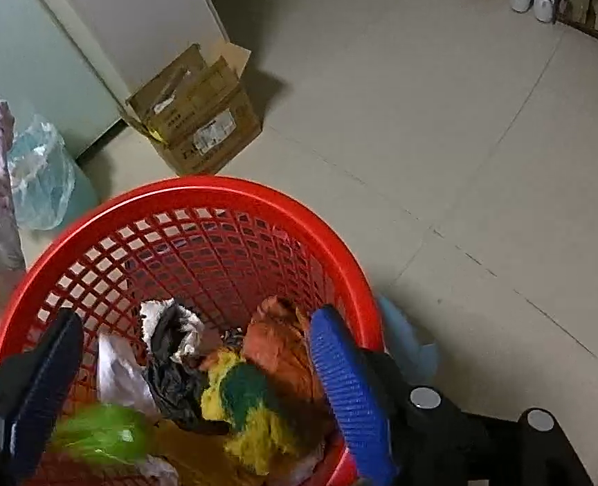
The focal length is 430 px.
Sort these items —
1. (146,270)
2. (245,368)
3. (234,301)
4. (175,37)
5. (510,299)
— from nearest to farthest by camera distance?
(245,368), (146,270), (234,301), (510,299), (175,37)

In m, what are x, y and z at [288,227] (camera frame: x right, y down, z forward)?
(-0.005, -0.007, 0.200)

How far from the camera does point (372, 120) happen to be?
1089 millimetres

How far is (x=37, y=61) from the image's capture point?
959 mm

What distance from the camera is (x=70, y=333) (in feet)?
0.316

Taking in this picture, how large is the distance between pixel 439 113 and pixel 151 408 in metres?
1.028

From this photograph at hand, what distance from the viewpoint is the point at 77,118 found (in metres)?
1.162

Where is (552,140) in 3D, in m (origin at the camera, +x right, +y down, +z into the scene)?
(0.664, -0.235, 0.927)

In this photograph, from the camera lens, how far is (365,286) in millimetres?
171

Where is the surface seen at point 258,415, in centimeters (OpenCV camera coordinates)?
(-1.6, 8.0, 18.7)

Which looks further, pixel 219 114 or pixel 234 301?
pixel 219 114

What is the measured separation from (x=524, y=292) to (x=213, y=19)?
100.6 cm

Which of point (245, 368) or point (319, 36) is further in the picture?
point (319, 36)

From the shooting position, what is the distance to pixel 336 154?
1.064 metres

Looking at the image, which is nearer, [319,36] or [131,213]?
[131,213]

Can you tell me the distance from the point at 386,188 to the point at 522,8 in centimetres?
89.0

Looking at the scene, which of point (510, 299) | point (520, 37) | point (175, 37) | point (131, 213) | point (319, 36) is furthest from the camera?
point (319, 36)

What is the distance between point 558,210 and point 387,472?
97.4 centimetres

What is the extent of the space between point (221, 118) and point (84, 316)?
875mm

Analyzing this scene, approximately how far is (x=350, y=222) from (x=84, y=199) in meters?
0.721

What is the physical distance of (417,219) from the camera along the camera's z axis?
923mm

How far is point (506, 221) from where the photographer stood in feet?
2.841

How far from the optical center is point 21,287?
8.05 inches
